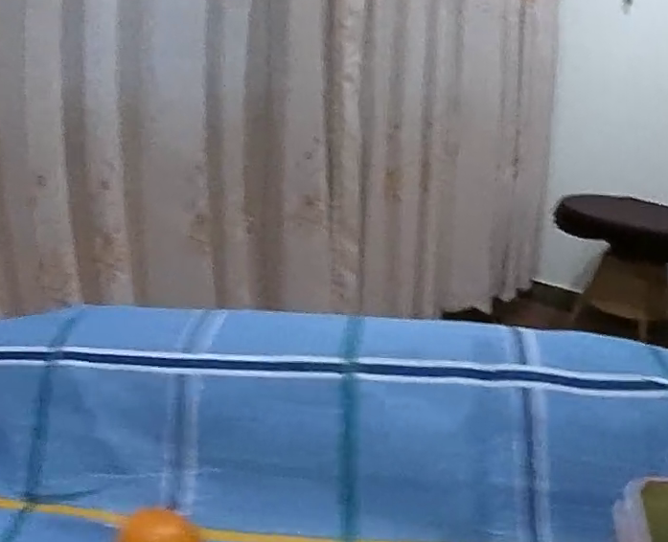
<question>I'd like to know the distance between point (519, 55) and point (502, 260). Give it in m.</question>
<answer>0.81</answer>
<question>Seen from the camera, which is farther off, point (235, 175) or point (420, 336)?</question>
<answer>point (235, 175)</answer>
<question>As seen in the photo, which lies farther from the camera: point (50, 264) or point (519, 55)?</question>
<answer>point (519, 55)</answer>
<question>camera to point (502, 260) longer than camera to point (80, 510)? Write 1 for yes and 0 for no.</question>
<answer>1</answer>
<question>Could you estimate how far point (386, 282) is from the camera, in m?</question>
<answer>1.68</answer>
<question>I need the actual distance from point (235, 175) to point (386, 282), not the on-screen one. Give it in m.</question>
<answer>0.63</answer>
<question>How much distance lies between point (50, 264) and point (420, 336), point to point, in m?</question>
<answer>0.81</answer>
